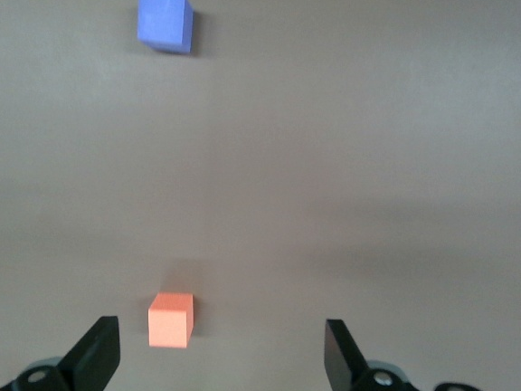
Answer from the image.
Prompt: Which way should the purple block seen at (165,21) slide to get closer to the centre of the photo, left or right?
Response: Right.

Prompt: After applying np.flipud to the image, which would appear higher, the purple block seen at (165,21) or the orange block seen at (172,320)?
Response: The orange block.

